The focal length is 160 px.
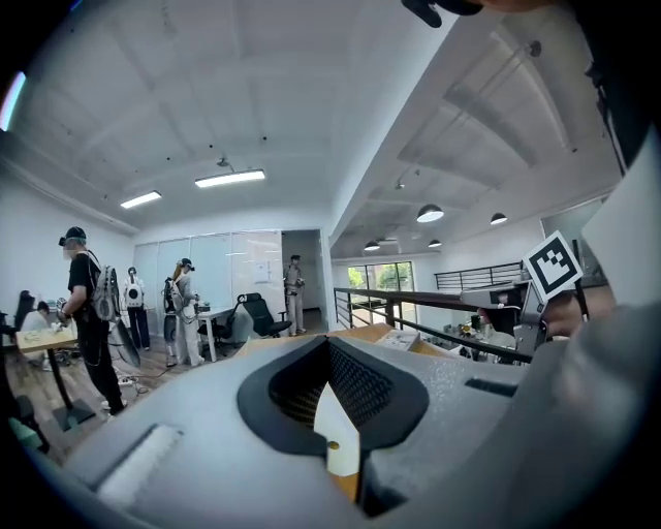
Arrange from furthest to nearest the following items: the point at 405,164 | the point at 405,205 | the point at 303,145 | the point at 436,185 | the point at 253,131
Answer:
1. the point at 405,205
2. the point at 436,185
3. the point at 405,164
4. the point at 303,145
5. the point at 253,131

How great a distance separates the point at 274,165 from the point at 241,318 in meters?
3.193

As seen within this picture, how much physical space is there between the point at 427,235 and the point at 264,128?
21.238 feet

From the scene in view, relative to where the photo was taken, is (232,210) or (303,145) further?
(232,210)

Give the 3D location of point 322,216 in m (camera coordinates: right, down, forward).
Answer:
(-0.124, -0.984, 3.367)

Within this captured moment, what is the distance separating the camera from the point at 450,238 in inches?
214.80

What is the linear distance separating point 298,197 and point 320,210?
0.571m

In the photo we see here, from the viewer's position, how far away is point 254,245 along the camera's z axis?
3.053 meters

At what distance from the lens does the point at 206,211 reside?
292.4 cm

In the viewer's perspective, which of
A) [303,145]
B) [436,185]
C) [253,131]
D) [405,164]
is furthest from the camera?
[436,185]

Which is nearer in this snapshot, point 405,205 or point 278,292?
point 278,292

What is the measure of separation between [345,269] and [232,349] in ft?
15.997

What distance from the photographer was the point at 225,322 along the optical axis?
227.4 centimetres

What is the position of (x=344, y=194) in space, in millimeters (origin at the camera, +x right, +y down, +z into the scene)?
(233, -959, 2147)

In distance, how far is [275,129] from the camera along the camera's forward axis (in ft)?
6.673

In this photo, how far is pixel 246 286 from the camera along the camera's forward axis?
2.899 metres

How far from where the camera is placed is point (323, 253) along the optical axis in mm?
3277

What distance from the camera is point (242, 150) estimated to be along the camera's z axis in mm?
2287

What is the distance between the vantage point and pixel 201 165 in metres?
2.208

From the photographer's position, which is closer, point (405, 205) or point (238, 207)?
point (238, 207)

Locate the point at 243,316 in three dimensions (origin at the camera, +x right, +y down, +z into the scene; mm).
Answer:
(-1705, 1123, 2798)

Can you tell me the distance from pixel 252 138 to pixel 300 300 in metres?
3.295

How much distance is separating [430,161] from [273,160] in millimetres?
3350
